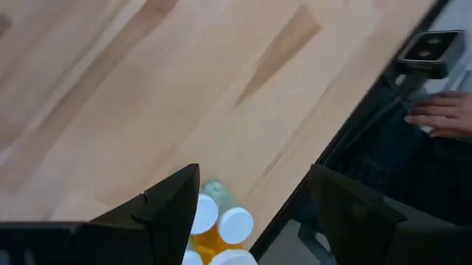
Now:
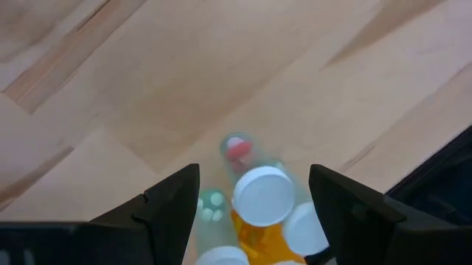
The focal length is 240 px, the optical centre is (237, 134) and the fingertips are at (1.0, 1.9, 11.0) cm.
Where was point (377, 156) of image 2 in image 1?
[285, 161]
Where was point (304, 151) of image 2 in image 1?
[232, 169]
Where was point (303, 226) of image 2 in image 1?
[232, 222]
